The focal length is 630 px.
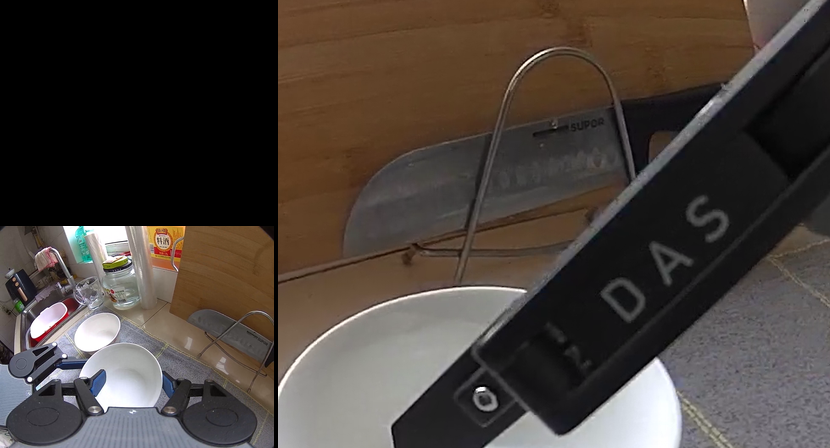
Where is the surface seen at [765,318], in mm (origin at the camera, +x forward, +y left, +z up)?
(366, -129, -53)

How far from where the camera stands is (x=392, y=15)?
32.1 centimetres

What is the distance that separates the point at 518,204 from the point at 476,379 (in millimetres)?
245

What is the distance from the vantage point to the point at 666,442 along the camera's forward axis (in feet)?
0.463

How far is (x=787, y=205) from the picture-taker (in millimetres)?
82

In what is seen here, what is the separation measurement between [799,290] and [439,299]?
0.284 metres

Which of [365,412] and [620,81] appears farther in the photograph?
[620,81]

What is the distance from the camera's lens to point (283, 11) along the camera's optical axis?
296 millimetres

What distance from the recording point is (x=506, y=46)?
350 millimetres

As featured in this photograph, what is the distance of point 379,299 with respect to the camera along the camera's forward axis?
37.7cm

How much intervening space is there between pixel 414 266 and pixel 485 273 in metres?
0.050

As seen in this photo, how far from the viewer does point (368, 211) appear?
311mm

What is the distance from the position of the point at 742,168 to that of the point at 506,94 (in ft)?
0.829

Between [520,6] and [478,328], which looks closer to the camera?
[478,328]

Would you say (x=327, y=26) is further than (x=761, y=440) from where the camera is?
Yes

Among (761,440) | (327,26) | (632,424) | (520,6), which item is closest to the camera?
(632,424)

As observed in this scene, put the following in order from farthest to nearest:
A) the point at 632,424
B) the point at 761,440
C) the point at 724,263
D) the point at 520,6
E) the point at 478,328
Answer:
1. the point at 520,6
2. the point at 761,440
3. the point at 478,328
4. the point at 632,424
5. the point at 724,263

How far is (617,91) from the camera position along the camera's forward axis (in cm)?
38.4

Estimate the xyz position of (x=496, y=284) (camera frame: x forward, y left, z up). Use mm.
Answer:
(393, 36, -38)

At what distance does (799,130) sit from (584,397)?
1.93 inches

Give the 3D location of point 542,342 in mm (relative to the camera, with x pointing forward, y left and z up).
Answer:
(89, 2, -17)

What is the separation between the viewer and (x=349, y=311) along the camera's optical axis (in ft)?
1.199
